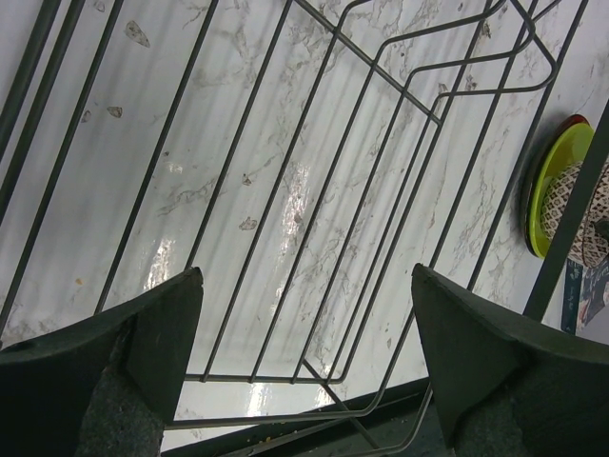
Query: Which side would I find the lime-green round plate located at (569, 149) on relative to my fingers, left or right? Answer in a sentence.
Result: Horizontally, the lime-green round plate located at (569, 149) is offset from the gripper to the right.
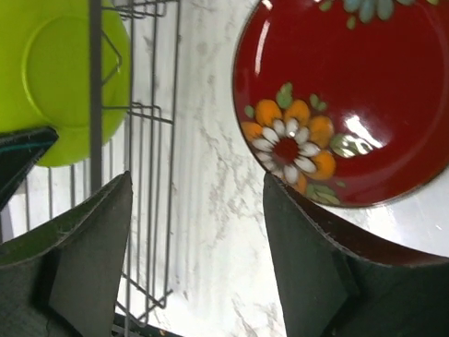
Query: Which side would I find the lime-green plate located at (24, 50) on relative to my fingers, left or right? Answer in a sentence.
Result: Horizontally, the lime-green plate located at (24, 50) is offset from the gripper to the left.
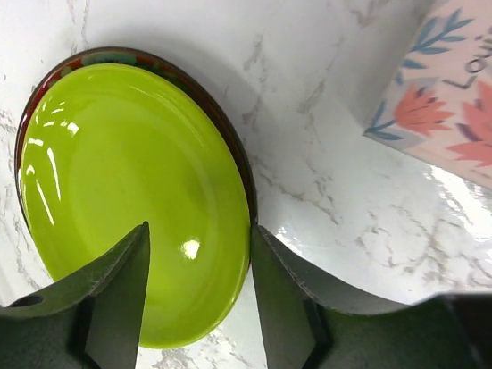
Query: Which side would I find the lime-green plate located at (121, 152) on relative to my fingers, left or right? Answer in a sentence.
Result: Horizontally, the lime-green plate located at (121, 152) is offset from the gripper to the left.
